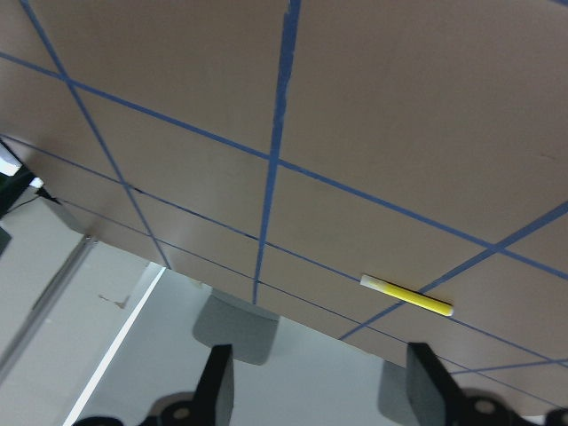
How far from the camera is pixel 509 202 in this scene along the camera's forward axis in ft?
1.100

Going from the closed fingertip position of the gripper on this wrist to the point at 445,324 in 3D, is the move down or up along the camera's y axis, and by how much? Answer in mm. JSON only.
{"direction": "down", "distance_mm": 114}

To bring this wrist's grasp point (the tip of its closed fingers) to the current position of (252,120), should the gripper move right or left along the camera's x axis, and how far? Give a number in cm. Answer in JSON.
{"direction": "left", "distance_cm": 4.3}

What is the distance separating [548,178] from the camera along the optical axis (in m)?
0.296

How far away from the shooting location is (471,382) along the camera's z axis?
881mm

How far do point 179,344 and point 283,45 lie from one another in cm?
211.2

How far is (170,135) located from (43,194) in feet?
2.085

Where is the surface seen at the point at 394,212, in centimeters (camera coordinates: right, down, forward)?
(10.9, -0.2, 41.6)

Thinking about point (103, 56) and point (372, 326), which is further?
point (372, 326)

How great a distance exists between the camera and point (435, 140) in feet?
1.004

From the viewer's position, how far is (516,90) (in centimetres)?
24.4

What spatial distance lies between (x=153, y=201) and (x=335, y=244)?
1.031ft

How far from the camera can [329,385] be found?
6.450 feet

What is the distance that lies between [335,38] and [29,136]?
0.559 m

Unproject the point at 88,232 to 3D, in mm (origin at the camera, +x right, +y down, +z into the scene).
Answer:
(-524, 48, 1089)

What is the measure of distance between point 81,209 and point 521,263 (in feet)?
2.776

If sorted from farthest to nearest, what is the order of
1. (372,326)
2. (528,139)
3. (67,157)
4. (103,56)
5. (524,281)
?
(372,326)
(67,157)
(524,281)
(103,56)
(528,139)

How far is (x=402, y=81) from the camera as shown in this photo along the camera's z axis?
0.270 meters

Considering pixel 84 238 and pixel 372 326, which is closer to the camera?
pixel 372 326

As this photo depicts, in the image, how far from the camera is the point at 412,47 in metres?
0.246

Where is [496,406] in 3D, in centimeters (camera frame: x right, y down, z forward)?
(5.5, 5.0, 10.7)

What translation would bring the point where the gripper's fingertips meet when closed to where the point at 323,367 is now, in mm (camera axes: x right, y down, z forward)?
(167, 684, 1833)

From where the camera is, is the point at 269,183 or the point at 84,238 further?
the point at 84,238

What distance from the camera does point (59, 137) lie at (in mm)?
583

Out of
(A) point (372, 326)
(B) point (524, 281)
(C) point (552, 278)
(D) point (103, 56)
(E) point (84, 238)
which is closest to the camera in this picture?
(D) point (103, 56)

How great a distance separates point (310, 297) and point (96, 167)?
450mm

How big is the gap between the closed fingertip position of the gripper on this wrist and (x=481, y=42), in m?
0.192
